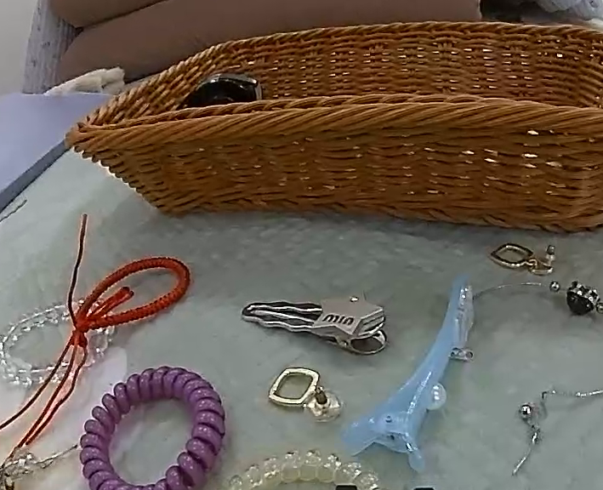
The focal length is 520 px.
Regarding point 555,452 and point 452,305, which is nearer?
point 555,452

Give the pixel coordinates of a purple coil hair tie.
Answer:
(153,442)

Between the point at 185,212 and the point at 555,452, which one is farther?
the point at 185,212

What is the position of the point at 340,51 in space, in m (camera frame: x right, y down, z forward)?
(0.022, -0.137, 0.349)

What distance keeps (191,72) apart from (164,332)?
8.35 inches

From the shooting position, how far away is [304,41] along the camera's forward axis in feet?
1.181

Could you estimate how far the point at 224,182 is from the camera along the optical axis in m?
0.253

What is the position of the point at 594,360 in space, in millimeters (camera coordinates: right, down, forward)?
(92, 33, 142)

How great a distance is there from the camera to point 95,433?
0.508ft

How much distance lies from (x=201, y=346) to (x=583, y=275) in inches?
5.73

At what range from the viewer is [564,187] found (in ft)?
0.602

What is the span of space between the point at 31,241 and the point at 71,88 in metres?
0.347

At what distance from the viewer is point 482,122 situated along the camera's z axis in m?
0.166

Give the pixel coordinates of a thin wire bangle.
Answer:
[594,349]

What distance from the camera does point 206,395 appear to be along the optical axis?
0.156 metres

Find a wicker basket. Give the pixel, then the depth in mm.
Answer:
(389,145), 195 mm

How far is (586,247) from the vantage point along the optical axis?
0.192 metres

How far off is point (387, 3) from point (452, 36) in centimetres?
34.8

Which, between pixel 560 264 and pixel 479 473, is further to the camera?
pixel 560 264

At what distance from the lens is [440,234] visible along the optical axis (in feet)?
0.707
